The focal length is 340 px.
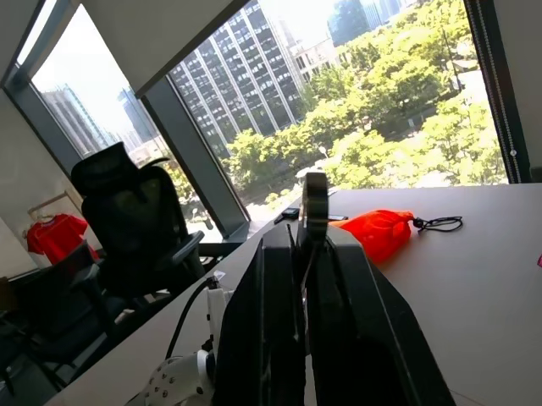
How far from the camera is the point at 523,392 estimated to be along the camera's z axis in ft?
0.99

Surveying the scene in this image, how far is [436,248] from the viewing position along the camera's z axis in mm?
514

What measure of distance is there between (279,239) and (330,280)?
0.059 ft

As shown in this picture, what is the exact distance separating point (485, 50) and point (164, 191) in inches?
37.84

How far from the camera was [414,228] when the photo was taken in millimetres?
579

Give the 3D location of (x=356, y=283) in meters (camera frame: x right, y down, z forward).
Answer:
(0.017, 0.015, 0.069)

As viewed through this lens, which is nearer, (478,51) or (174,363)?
(174,363)

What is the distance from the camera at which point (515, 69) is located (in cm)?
61.2

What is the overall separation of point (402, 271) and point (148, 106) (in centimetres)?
127.3

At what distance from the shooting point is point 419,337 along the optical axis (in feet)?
0.20

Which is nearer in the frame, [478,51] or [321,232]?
[321,232]

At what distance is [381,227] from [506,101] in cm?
38.2

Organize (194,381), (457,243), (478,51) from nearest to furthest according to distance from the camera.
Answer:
(194,381) → (457,243) → (478,51)

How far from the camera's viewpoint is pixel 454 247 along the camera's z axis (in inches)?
19.58

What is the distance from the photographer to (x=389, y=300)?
0.219 ft

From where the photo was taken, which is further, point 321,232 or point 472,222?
point 472,222

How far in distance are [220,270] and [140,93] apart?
2.475ft

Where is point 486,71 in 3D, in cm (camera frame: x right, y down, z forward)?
(41.8, -28.0, 65.9)

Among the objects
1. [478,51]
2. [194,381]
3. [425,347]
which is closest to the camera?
[425,347]

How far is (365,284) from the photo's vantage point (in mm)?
69

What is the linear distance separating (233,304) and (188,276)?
1.07 meters

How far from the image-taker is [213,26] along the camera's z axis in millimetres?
870

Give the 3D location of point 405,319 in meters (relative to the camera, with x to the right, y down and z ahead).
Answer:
(0.025, 0.020, 0.064)
